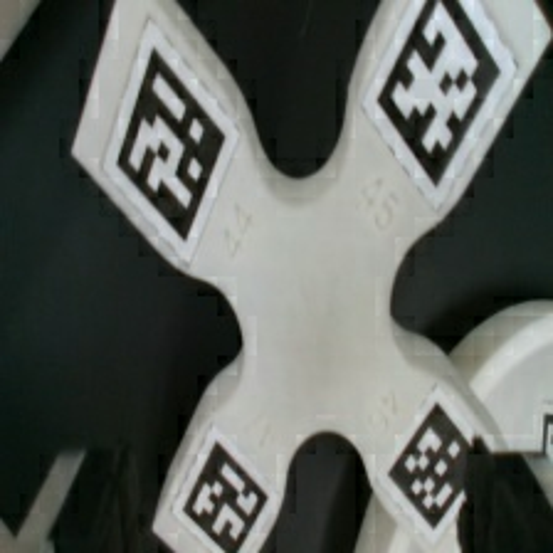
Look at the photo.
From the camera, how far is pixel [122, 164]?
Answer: 9.6 centimetres.
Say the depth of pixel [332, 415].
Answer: 11.2 centimetres.
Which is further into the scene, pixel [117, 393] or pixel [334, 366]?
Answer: Pixel [117, 393].
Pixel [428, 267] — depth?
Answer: 15.8 centimetres.
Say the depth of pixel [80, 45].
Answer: 12.5 centimetres.
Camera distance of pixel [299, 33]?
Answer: 14.3 centimetres.
